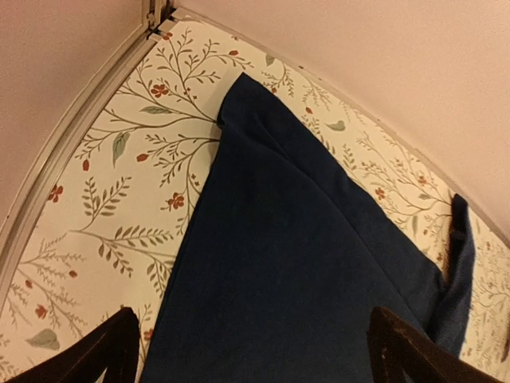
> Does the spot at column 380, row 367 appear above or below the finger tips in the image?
below
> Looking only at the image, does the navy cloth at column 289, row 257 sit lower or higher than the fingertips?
higher
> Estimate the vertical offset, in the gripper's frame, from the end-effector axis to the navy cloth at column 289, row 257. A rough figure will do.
down: 7 centimeters
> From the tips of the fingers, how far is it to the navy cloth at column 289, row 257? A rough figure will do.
14 centimeters
